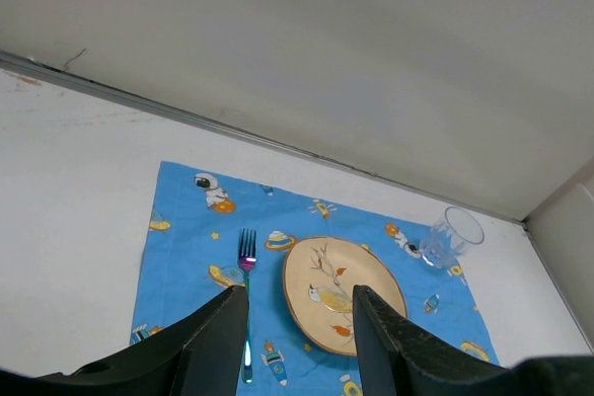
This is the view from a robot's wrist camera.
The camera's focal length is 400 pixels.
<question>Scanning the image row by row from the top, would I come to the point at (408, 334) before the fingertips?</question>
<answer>No</answer>
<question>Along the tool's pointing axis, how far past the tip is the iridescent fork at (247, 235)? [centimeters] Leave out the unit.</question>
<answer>29.0</answer>
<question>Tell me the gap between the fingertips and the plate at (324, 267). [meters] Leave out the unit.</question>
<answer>0.440</answer>
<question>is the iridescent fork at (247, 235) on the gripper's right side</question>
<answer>No</answer>
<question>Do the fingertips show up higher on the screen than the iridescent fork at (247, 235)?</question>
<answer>No</answer>
